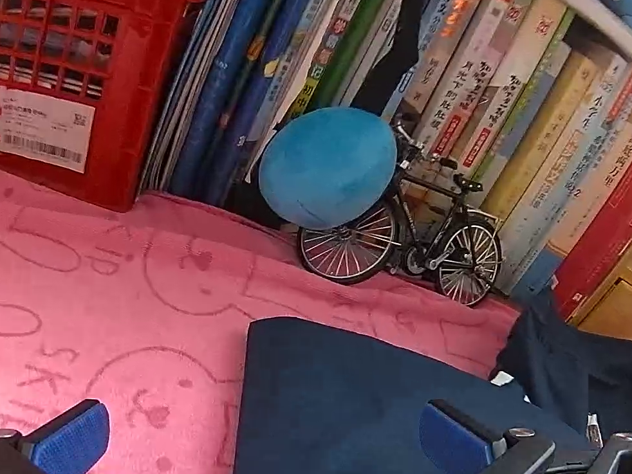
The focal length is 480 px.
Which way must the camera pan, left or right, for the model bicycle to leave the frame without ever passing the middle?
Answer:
Left
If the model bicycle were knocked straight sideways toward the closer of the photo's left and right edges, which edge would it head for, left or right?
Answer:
Right
